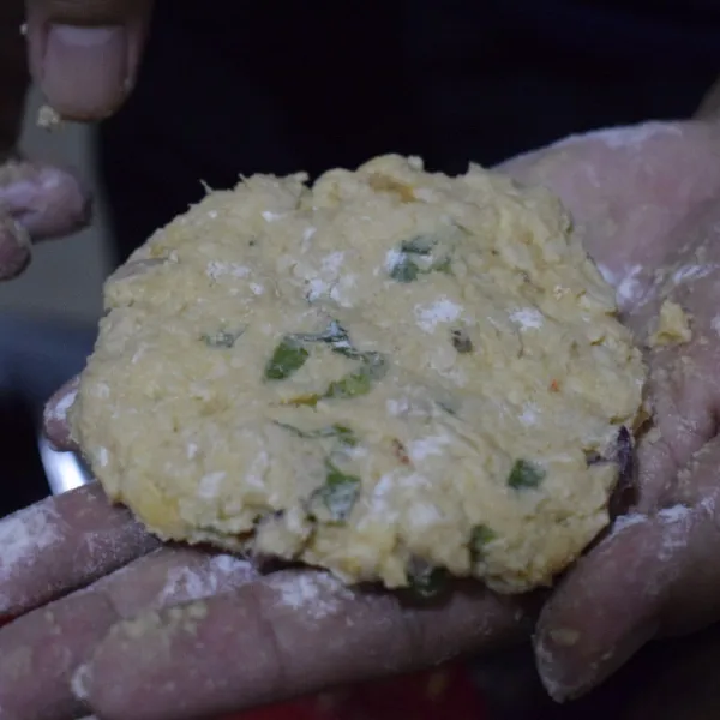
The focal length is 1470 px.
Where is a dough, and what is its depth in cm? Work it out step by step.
Position in the image: (369, 377)
Opposite edges: (90, 363), (642, 391)
Apparent span = √((642 − 90)² + (391 − 363)²) = 553 px
Actual span ≈ 9.2 cm
Depth = focal length × actual span ÷ apparent span = 1470 × 9.2 ÷ 553 = 24.5 cm
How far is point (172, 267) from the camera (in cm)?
26.1
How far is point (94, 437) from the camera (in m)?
0.245
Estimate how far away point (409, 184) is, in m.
0.269
